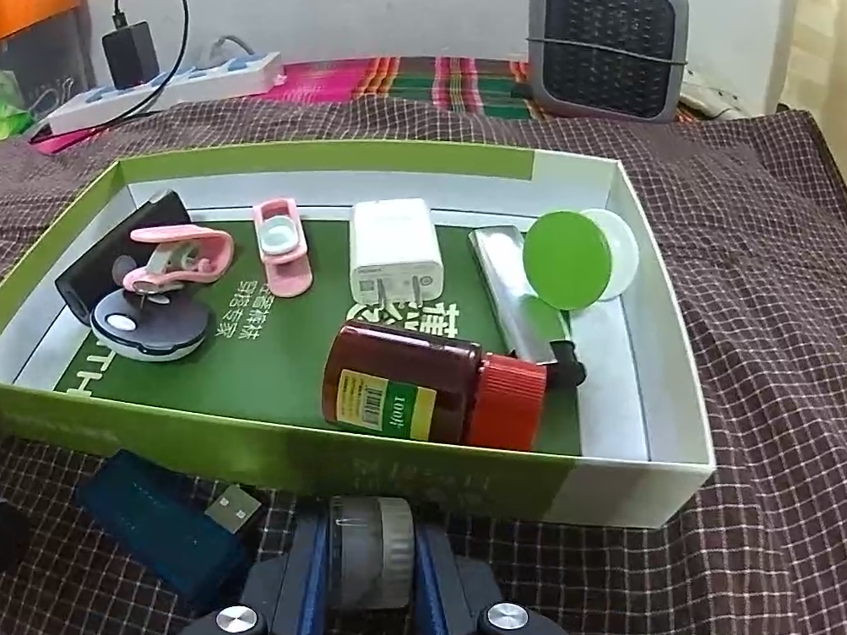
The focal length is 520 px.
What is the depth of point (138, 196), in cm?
24.0
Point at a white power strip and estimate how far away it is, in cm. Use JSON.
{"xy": [93, 108], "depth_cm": 42.0}
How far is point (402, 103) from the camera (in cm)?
28.5
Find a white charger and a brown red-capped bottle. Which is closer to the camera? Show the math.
White charger: at (393, 238), depth: about 18.0 cm
Brown red-capped bottle: at (393, 382), depth: about 12.8 cm
Depths: 12.8 < 18.0
Closer: brown red-capped bottle
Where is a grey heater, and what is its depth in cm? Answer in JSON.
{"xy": [609, 20], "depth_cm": 26.0}
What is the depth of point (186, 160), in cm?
22.2
